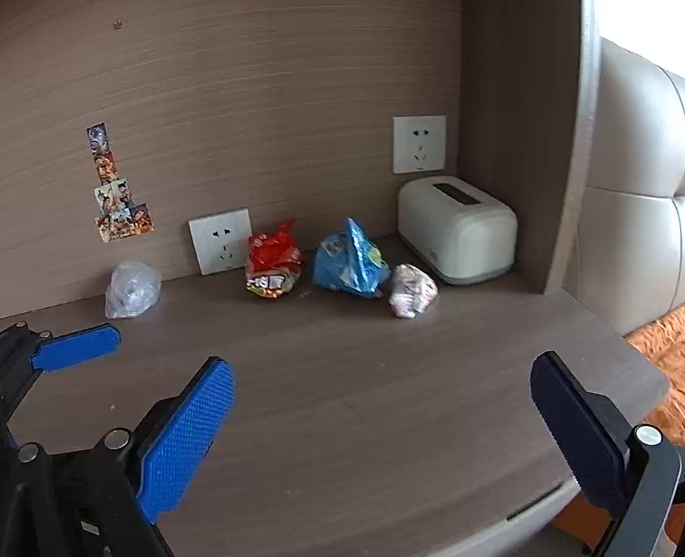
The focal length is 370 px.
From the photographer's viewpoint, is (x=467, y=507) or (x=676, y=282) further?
(x=676, y=282)

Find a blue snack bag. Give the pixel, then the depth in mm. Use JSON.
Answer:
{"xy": [350, 268], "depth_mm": 408}

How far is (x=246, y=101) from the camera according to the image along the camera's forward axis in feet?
1.353

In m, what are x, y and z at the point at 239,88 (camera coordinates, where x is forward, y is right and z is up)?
(0.401, -0.133, 0.231)

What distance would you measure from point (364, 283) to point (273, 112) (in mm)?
243

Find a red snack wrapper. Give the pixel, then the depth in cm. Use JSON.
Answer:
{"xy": [272, 268], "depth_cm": 45.0}

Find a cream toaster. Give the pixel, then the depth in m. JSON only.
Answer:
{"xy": [459, 229], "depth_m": 0.402}

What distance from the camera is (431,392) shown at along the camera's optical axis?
0.312 metres

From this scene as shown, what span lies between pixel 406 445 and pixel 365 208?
35.6cm

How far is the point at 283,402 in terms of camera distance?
0.316m

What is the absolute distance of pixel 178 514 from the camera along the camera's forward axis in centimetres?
22.0

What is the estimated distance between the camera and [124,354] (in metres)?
0.374

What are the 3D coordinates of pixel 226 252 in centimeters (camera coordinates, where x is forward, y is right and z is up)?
(50.0, -16.3, 3.4)

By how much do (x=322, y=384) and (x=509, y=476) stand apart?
0.183 m

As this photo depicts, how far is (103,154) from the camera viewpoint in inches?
15.22

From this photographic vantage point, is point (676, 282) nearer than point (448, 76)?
No

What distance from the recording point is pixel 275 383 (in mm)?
336

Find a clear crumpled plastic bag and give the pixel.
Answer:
(132, 289)

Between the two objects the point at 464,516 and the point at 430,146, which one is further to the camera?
the point at 430,146

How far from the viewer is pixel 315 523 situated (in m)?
0.218

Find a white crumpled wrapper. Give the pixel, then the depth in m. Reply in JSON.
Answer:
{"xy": [412, 291], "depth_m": 0.392}

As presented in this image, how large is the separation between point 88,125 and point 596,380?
0.649m

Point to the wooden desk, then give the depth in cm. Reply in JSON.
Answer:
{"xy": [384, 405], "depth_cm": 30.6}
